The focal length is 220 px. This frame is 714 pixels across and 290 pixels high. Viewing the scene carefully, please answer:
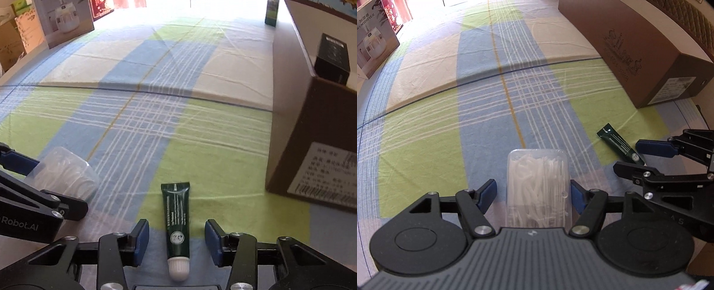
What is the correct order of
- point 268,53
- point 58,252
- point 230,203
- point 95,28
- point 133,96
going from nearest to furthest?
point 58,252 → point 230,203 → point 133,96 → point 268,53 → point 95,28

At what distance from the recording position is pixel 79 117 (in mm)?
266

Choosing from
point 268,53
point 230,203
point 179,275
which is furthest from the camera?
point 268,53

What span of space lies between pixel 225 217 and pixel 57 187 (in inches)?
5.57

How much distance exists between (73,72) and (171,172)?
0.283 meters

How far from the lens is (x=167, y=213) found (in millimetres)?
153

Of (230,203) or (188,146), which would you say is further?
(188,146)

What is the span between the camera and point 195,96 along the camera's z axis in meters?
0.278

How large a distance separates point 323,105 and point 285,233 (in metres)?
0.107

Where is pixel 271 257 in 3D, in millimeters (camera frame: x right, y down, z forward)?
(41, 47, 80)

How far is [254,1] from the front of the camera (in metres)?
1.282

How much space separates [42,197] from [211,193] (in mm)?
133

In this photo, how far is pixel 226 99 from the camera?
0.272m

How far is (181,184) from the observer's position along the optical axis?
18.0cm

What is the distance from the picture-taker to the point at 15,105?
0.311 meters

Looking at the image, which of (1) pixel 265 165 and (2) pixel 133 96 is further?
(2) pixel 133 96

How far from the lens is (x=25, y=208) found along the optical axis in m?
0.093

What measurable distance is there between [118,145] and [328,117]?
19.4cm

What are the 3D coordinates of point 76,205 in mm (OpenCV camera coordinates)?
(-81, 46, 157)

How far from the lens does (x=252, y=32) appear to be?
44.0 centimetres

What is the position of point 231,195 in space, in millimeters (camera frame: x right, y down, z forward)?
(45, 43, 183)

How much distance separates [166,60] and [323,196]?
0.980 feet

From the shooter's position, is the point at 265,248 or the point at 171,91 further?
the point at 171,91
